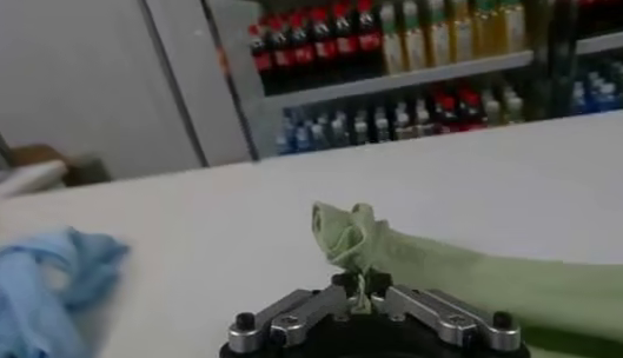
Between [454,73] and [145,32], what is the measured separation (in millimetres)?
1562

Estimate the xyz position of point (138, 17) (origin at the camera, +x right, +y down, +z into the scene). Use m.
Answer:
(-0.848, -0.795, 1.972)

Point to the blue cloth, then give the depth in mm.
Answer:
(24, 303), 339 mm

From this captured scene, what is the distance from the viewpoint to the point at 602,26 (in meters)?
1.067

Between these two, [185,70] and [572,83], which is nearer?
[572,83]

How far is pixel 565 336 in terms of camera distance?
24.9 centimetres

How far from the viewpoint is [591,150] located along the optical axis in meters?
0.444

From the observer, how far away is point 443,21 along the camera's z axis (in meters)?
1.156

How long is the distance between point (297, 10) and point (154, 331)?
1193 mm

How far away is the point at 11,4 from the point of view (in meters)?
2.061

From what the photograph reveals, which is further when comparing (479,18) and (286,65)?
(286,65)

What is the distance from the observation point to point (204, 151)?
224.2 centimetres

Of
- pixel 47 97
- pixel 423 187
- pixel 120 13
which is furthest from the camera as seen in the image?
pixel 47 97

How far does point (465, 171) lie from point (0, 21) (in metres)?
2.558

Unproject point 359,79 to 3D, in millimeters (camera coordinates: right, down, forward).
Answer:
(157, -319, 1248)

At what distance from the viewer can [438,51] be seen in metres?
1.184

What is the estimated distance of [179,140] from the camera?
2262 millimetres

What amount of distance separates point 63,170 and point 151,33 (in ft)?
3.968
